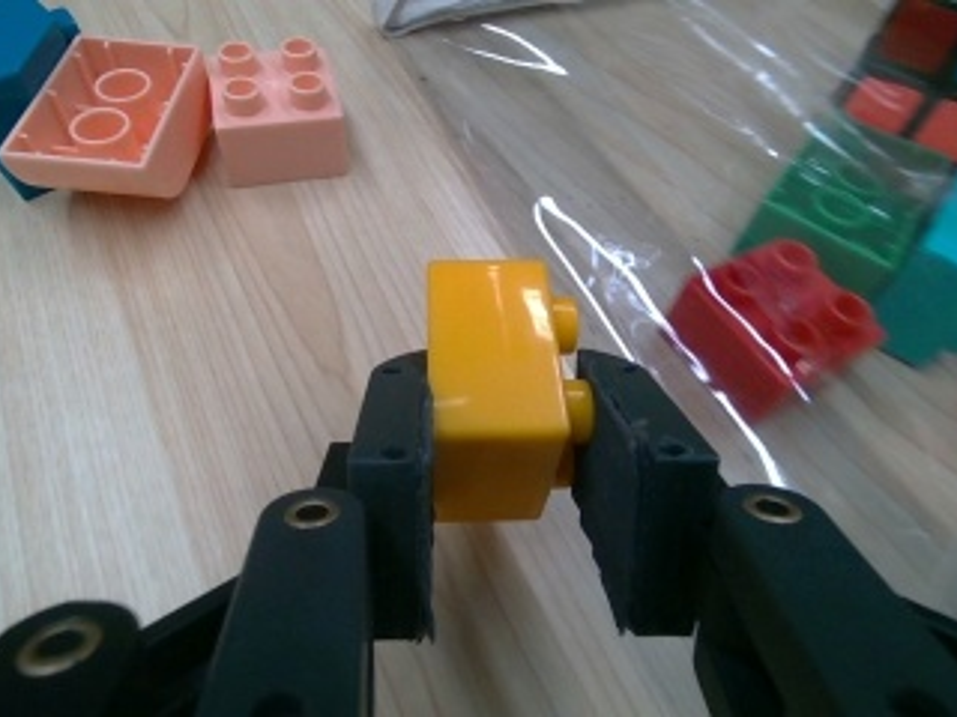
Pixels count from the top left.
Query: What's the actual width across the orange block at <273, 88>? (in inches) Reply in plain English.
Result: The width across the orange block at <273, 88> works out to 1.2 inches.
